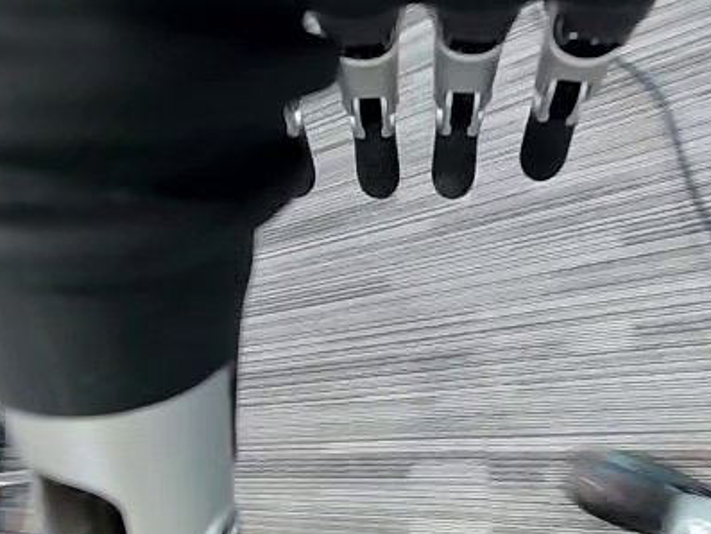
Input: Which object has the greater depth, pixel 488,477 or pixel 407,221? Answer in a sentence.
Output: Seen from the camera, of pixel 488,477 and pixel 407,221 the further one is pixel 407,221.
Input: what is distance of pixel 545,300 to the camera
Answer in a sentence.
Output: The range from the camera to pixel 545,300 is 65.8 cm.
Input: Which is farther from the spot the photo was taken from, pixel 505,364 or pixel 70,135? Answer in a sentence.
Output: Depth comparison of pixel 505,364 and pixel 70,135: the farther is pixel 505,364.
Input: How far is it from pixel 224,500 over to pixel 407,221? Answer in a sentence.
Output: Pixel 224,500 and pixel 407,221 are 71.6 cm apart.
Input: Please report the distance between the lens and pixel 659,409. Answer in a sentence.
Output: The range from the camera to pixel 659,409 is 57.0 cm.
